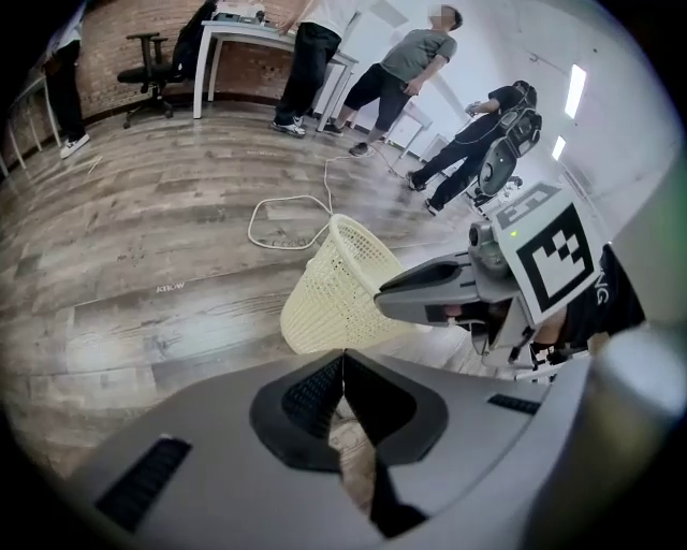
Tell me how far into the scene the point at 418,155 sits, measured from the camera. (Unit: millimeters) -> Close to 2809mm.
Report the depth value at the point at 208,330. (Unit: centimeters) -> It's roughly 31.3cm from the lens.
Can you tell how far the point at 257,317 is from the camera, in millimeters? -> Approximately 385mm.
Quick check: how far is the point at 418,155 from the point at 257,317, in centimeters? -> Roughly 397.6cm in a straight line.
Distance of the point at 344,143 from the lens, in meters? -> It's roughly 1.358m from the lens.
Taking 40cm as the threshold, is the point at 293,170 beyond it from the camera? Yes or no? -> yes
